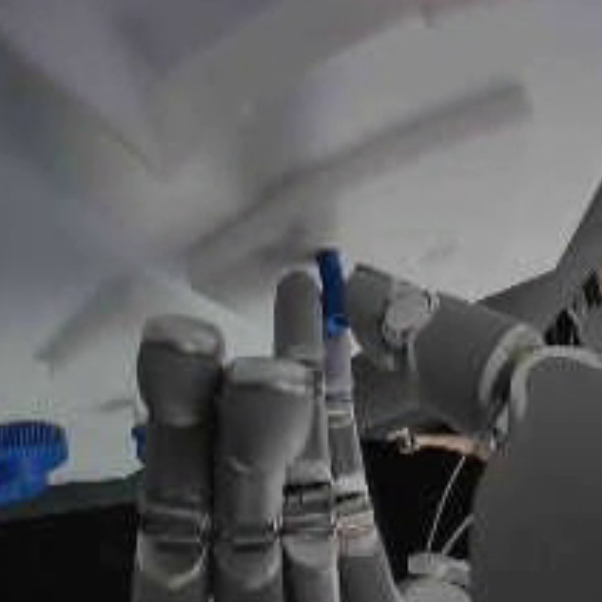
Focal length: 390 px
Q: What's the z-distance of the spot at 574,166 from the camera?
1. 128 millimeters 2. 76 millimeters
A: 1.
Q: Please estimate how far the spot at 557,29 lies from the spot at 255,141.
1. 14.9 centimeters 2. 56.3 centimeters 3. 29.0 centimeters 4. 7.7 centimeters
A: 4.
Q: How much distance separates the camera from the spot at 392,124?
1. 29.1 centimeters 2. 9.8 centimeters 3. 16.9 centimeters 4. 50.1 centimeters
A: 2.
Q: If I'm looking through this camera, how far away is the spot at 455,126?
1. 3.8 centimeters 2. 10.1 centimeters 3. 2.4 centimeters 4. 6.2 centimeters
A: 2.
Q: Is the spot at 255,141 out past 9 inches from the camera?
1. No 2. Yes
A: 1.
